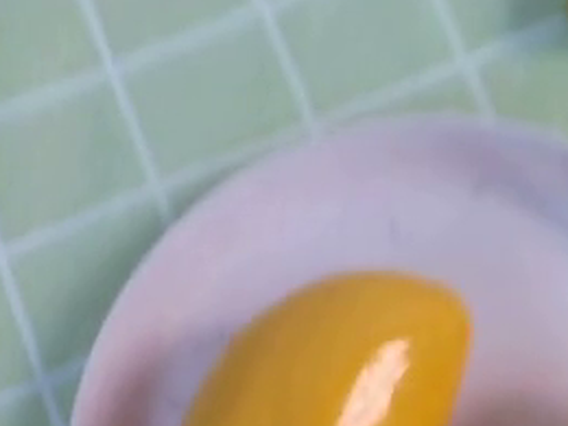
**Question:** If you measured straight from the spot at pixel 311,18 to the spot at pixel 481,309 with a ruler, what would you get?
a: 0.101 meters
b: 0.065 meters
**Answer:** a

**Question:** Q: distance between the spot at pixel 77,306 and the spot at pixel 110,169?
a: 0.041 meters
b: 0.008 meters
c: 0.024 meters
d: 0.014 meters
**Answer:** a

**Question:** The spot at pixel 311,18: more than 0.2 meters from the lens or not?
a: Yes
b: No
**Answer:** a

**Question:** how far away is the spot at pixel 341,206 from the spot at pixel 84,18
a: 0.171 meters
b: 0.098 meters
**Answer:** b

